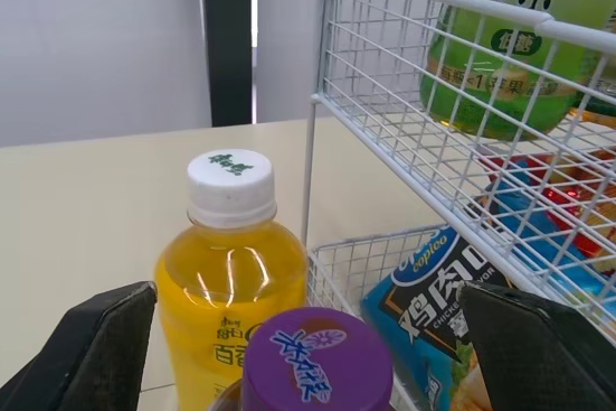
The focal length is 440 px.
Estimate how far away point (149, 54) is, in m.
0.634
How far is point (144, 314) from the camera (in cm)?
9.2
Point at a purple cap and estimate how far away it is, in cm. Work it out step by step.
Pixel: (316, 388)
Opposite edges: (242, 381), (389, 399)
Apparent size = sqrt((389 - 242)^2 + (399 - 381)^2) = 148 px
True size ≈ 2.5 cm
Distance = focal length * true size / apparent size = 440 * 2.5 / 148 = 7.4 cm
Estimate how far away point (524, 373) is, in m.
0.077
